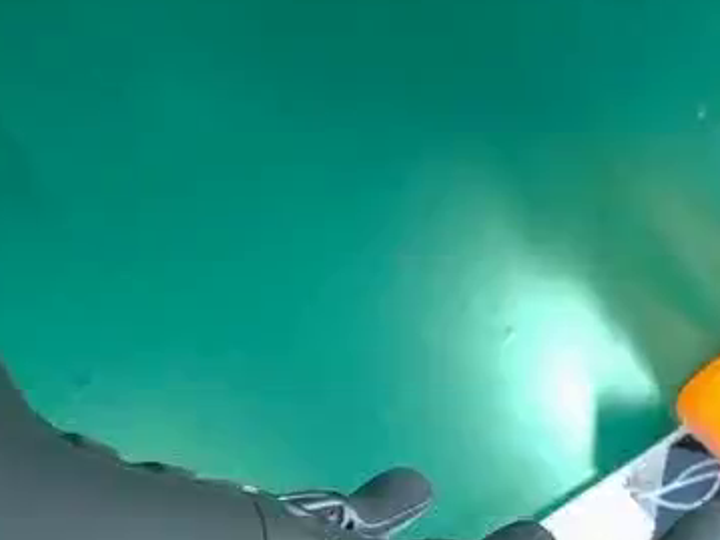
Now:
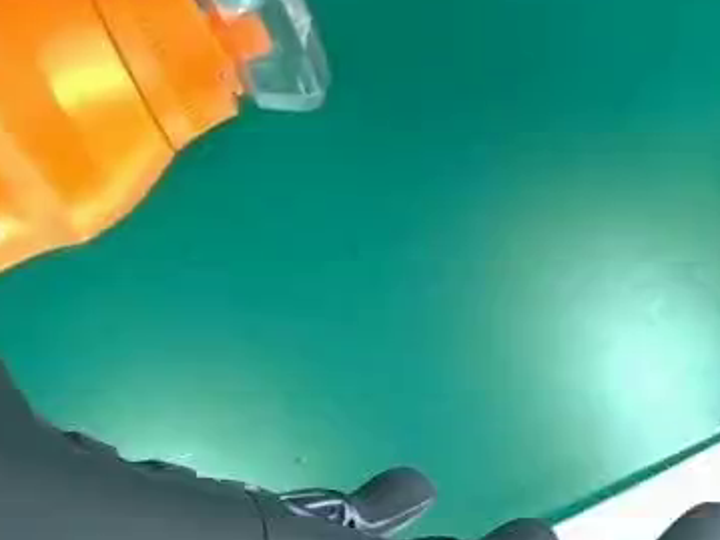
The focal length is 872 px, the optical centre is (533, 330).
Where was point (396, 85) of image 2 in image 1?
[85, 203]
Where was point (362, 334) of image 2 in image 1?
[132, 453]
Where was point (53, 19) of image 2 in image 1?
out of view
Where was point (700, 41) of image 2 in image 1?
[446, 108]
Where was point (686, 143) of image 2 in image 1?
[462, 210]
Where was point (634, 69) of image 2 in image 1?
[376, 146]
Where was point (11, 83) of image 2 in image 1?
out of view
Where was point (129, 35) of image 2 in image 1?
out of view
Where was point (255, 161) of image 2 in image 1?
out of view
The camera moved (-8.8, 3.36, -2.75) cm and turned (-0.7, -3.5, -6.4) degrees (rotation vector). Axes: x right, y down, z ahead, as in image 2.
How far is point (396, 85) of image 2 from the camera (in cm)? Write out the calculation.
Same point in image 1: (85, 203)
Lens distortion: small
Without the rotation = (85, 203) rotated by (0.7, 3.5, 6.4) degrees = (166, 151)
Disparity in x = 166 - 396 = -230 px
Pixels from centre = 166 - 533 = -367 px
Depth = (focal length * move right - pixels from centre * move ahead) / disparity = (872 * (-8.8) - (-367) * (-2.75)) / (-230) = (-7673.6 - 1009.25) / (-230) = -8682.85 / (-230) = 37.8 cm
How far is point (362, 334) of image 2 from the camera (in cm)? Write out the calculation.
Same point in image 1: (132, 453)
Lens distortion: small
Without the rotation = (132, 453) rotated by (0.7, 3.5, 6.4) degrees = (185, 398)
Disparity in x = 185 - 362 = -177 px
Pixels from centre = 185 - 533 = -348 px
Depth = (focal length * move right - pixels from centre * move ahead) / disparity = (872 * (-8.8) - (-348) * (-2.75)) / (-177) = (-7673.6 - 957) / (-177) = -8630.6 / (-177) = 48.8 cm
